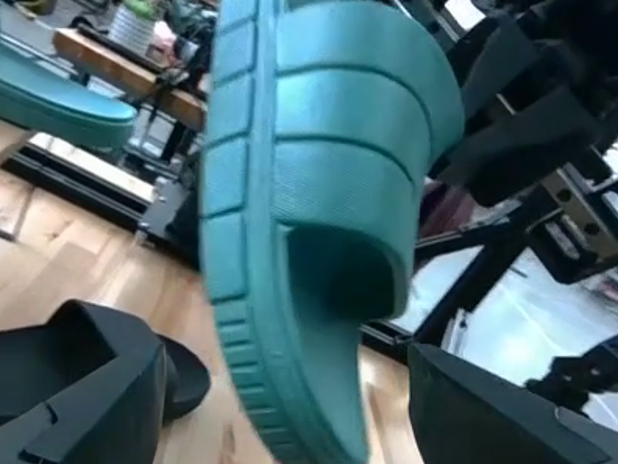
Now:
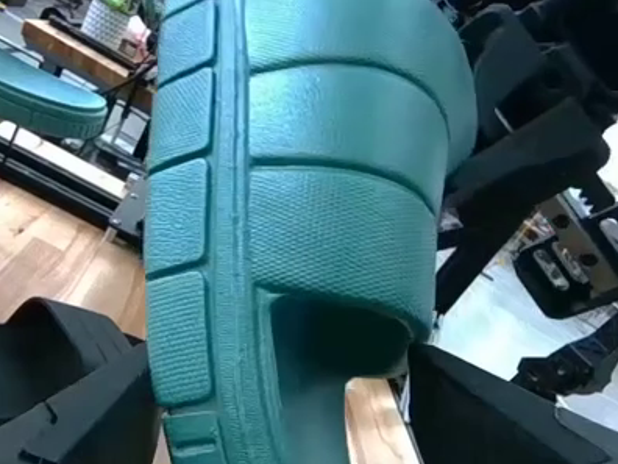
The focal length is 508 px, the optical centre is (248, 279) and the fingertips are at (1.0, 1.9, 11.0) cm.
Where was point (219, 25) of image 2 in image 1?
[257, 42]
